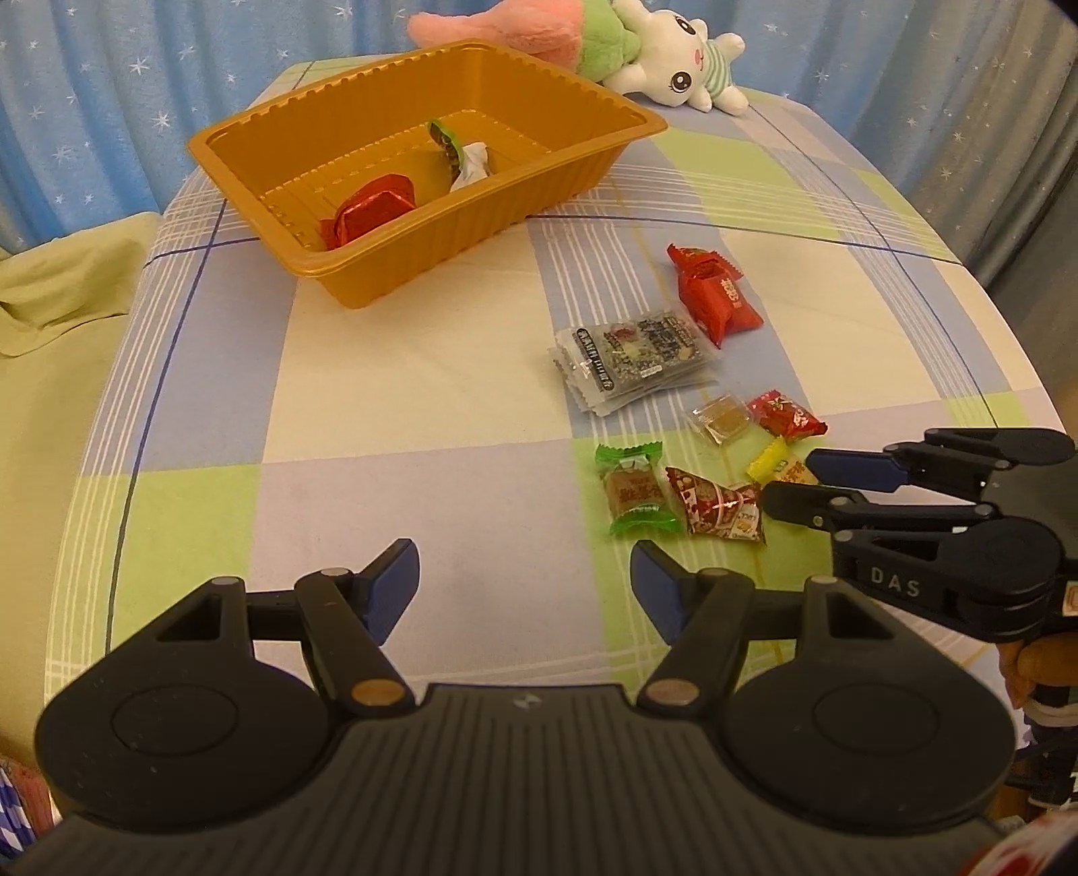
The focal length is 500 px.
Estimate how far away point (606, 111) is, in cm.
31.7
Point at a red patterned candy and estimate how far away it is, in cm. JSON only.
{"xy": [717, 506], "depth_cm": 20.5}
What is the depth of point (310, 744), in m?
0.047
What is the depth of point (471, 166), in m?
0.302
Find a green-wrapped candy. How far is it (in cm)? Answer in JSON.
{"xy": [633, 491], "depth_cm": 20.9}
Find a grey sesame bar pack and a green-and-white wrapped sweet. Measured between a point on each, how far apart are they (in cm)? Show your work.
Grey sesame bar pack: at (630, 354), depth ~ 23.9 cm
Green-and-white wrapped sweet: at (462, 158), depth ~ 30.2 cm
Offset in the image plane ~ 17.3 cm
Depth offset = 30.2 - 23.9 = 6.3 cm
Total distance = sqrt(offset in the image plane**2 + depth offset**2) = sqrt(17.3**2 + 6.3**2) = 18.4 cm
